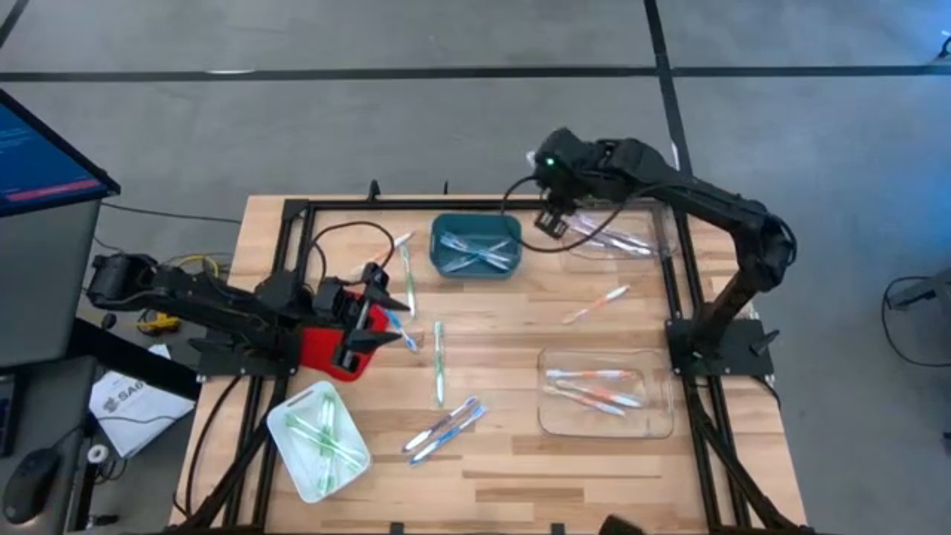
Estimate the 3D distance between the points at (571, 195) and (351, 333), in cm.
42.5
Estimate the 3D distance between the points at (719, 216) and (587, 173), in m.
0.19
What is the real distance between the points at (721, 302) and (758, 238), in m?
0.20
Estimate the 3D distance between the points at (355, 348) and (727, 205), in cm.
58.1
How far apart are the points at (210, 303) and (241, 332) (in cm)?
14.0
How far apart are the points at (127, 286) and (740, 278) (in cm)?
93.4
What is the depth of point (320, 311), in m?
0.72
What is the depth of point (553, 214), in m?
0.83
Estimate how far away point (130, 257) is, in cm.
73.5
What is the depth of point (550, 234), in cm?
83.7
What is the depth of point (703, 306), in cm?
90.8
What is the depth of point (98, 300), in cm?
70.1
